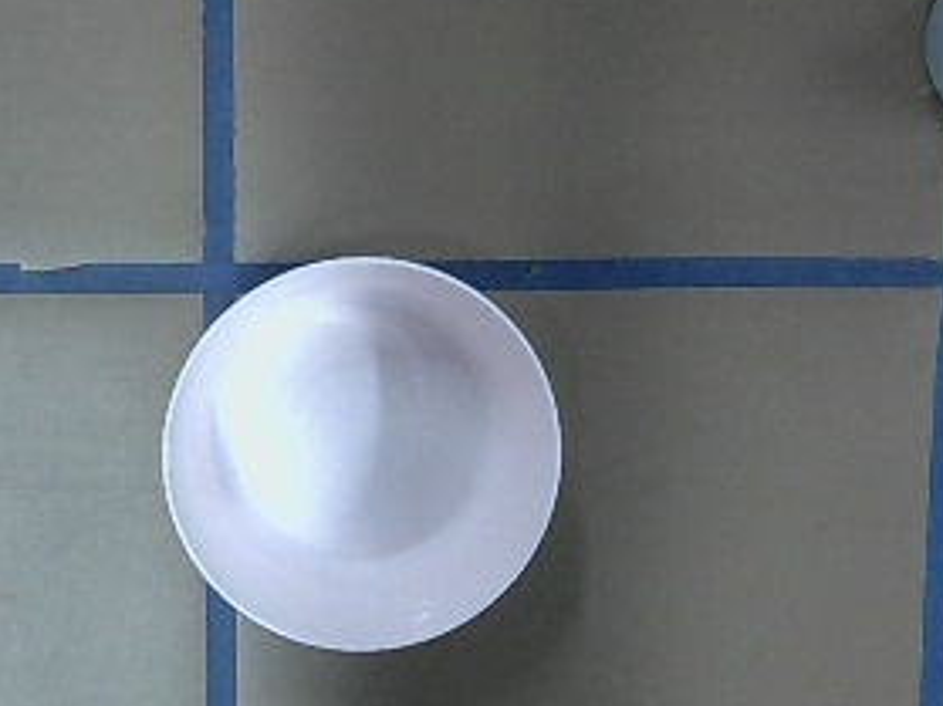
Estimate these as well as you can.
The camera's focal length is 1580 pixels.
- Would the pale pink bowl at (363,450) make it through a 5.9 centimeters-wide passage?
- No.
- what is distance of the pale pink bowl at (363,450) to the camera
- 51.4 centimeters.
